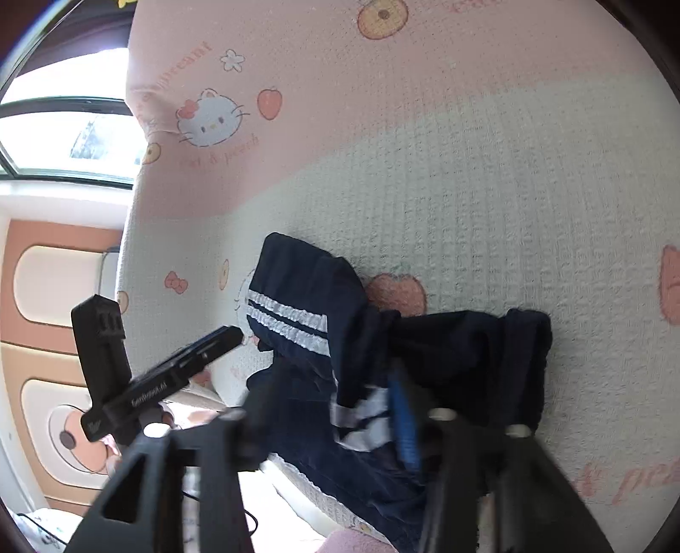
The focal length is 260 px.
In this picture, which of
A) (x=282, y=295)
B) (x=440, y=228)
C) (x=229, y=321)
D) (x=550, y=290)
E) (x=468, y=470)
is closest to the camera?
(x=468, y=470)

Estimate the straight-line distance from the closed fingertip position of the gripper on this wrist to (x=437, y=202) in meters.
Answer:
0.110

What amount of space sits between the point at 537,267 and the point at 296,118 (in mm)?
348

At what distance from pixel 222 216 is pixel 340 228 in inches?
15.45

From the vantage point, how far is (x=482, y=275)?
0.413ft

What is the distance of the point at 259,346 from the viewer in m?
0.295

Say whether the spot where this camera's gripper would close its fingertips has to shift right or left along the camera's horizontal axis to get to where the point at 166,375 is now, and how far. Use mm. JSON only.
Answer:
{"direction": "left", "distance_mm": 135}

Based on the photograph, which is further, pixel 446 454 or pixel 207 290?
pixel 207 290

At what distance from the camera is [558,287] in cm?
9.2

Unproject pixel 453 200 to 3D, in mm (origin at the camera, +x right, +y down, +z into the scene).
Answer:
(68, -53, 141)

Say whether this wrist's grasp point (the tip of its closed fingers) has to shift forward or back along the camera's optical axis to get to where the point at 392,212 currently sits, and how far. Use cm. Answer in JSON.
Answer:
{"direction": "forward", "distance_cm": 4.8}

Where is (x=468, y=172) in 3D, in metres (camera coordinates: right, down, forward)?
(0.077, -0.070, 0.133)

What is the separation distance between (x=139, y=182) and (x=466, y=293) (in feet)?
1.949

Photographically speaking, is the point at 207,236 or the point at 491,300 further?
the point at 207,236

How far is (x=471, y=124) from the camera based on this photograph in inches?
5.07

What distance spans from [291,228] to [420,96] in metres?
0.191

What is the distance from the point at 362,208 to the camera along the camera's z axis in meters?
0.201

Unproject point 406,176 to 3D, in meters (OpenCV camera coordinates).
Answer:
(0.046, -0.080, 0.169)

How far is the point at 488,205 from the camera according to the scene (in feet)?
0.406

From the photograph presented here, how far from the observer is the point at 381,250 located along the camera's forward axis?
184mm

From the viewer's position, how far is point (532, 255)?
104 mm

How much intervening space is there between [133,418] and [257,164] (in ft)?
1.344

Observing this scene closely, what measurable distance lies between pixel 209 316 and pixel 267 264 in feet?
1.013

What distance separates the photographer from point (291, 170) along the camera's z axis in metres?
0.300

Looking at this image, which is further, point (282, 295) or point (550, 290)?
point (282, 295)

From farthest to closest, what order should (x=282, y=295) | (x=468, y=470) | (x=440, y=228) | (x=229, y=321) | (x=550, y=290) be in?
(x=229, y=321) → (x=282, y=295) → (x=440, y=228) → (x=550, y=290) → (x=468, y=470)

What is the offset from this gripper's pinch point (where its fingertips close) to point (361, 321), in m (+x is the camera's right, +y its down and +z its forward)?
(0.010, -0.020, 0.005)
